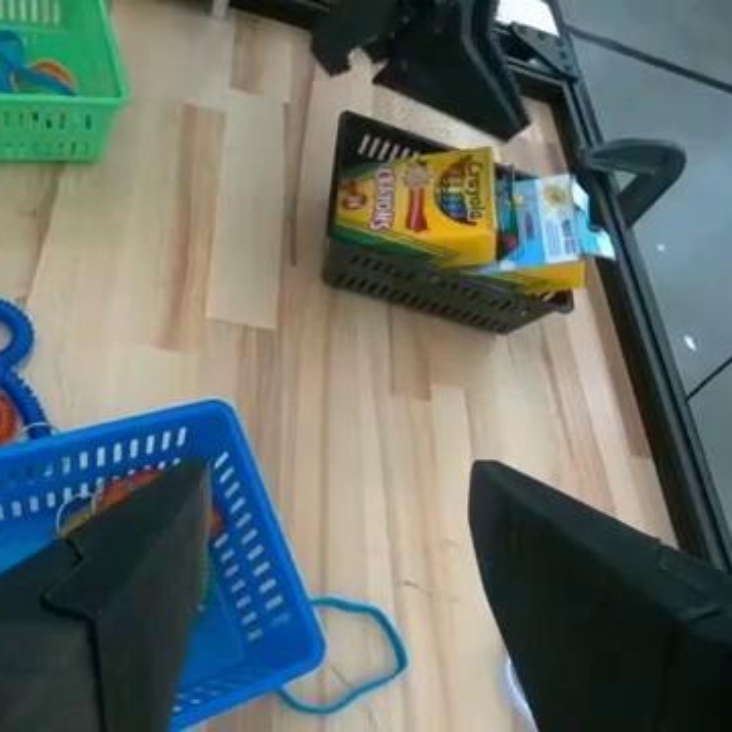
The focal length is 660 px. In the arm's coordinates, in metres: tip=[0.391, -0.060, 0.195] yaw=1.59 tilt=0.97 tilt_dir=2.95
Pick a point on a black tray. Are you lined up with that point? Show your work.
Black tray: pixel (450, 287)
Spot straight below the gripper: (174, 673)
Error right in the image ≈ 0.139 m
Error up in the image ≈ 0.215 m
Image right, in the arm's axes = (cos(yaw), sin(yaw)) = (cos(1.59), sin(1.59)) = (-0.019, 1.000)
Image up, in the arm's axes = (-sin(yaw), cos(yaw)) = (-1.000, -0.019)
Move = error right × image right + error up × image up = 0.139 × (-0.019, 1.000) + 0.215 × (-1.000, -0.019) = (-0.218, 0.135) m
Target = tip + move = (0.391, -0.060) + (-0.218, 0.135) = (0.173, 0.075) m
Distance to move = √((-0.218)² + 0.135²) = 0.256 m
Lined up (within 0.02 m)? 0.256 ≥ 0.02, so no
